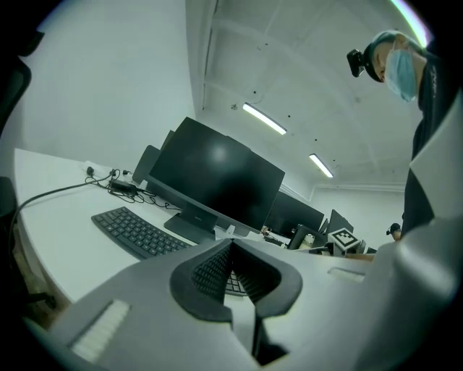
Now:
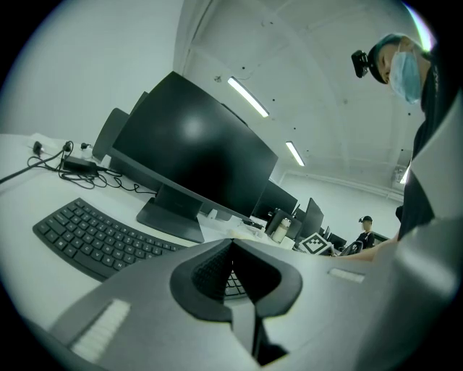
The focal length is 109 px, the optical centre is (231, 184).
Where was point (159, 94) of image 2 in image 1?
[182, 134]
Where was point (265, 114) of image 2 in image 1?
[282, 131]
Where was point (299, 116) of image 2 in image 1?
[317, 127]
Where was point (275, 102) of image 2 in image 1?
[291, 118]
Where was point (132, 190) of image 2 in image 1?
[163, 206]
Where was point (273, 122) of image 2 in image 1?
[293, 138]
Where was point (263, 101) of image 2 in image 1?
[279, 120]
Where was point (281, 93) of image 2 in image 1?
[294, 108]
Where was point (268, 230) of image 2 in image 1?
[291, 248]
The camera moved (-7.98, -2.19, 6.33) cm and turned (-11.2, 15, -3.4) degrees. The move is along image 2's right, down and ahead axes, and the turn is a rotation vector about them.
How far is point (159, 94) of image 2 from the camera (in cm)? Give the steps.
Match in image 1: (182, 134)
Lens distortion: too large to triangulate
Depth ~ 23.5 cm
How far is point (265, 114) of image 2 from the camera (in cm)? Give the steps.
Match in image 1: (282, 131)
Lens distortion: too large to triangulate
Depth ~ 226.6 cm
